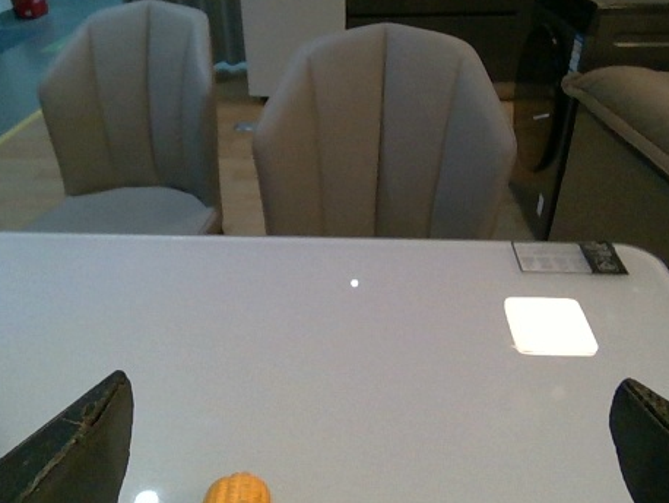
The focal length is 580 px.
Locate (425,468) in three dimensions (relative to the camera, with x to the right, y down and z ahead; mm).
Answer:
(79, 190, 504)

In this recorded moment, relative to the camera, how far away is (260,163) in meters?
1.00

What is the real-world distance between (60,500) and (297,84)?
0.98m

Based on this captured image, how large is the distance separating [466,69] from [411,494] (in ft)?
2.44

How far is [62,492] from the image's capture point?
75 mm

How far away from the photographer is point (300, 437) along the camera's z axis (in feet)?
1.74

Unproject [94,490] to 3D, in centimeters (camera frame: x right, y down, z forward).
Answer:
(-3.6, 3.5, 8.4)

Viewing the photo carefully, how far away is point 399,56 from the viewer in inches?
40.16

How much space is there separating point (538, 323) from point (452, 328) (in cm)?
10.3

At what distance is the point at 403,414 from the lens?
1.836 feet

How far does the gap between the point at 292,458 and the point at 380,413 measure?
0.330ft

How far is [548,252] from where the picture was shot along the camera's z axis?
32.27 inches

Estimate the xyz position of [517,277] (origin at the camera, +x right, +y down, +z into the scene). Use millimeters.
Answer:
(240, 34, 767)

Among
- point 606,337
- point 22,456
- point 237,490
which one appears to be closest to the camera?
point 22,456

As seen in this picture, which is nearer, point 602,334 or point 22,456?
point 22,456

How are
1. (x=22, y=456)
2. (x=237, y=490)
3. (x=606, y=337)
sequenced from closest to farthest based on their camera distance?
(x=22, y=456) < (x=237, y=490) < (x=606, y=337)

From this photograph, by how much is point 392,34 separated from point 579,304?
57.5 cm

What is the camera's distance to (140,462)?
19.64 inches

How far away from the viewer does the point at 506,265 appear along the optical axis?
2.604ft

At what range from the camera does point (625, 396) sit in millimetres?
97

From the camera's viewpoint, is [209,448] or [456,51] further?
[456,51]

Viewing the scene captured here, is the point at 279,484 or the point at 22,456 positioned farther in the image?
the point at 279,484
